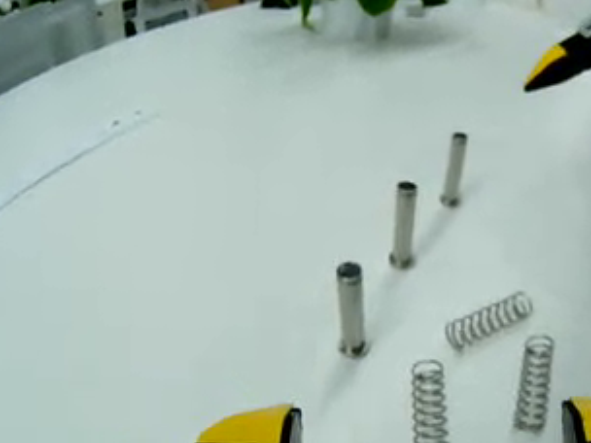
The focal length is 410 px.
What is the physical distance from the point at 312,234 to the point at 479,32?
755mm

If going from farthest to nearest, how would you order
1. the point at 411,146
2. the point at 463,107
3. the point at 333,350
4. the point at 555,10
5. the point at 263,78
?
1. the point at 555,10
2. the point at 263,78
3. the point at 463,107
4. the point at 411,146
5. the point at 333,350

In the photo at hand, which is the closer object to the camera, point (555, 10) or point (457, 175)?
point (457, 175)

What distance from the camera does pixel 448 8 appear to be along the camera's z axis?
1035 mm

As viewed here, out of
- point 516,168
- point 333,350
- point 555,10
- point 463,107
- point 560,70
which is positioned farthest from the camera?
point 555,10

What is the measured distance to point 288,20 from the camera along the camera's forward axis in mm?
914

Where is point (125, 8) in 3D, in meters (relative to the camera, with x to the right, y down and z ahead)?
(-1.410, -1.531, 2.656)

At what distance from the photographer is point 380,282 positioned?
250 mm

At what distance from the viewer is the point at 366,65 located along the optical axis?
590 mm

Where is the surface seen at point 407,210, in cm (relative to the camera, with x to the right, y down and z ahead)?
(6.4, -0.6, 23.0)

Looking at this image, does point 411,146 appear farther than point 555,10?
No

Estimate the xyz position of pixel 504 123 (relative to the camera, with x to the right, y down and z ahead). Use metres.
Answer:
(0.230, -0.113, 0.410)

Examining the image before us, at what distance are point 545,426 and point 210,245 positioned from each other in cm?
24.0

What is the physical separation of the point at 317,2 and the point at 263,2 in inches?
10.36

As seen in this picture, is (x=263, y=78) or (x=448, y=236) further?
(x=263, y=78)

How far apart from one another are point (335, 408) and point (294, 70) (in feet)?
1.66

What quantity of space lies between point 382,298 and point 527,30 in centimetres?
96.2

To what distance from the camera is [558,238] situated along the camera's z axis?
0.848 ft

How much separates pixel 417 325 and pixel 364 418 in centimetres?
6.5

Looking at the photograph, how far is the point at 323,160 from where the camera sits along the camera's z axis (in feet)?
1.22

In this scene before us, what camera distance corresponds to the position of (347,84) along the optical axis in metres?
0.53

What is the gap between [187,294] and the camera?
26.0 centimetres

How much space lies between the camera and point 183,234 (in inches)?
12.12
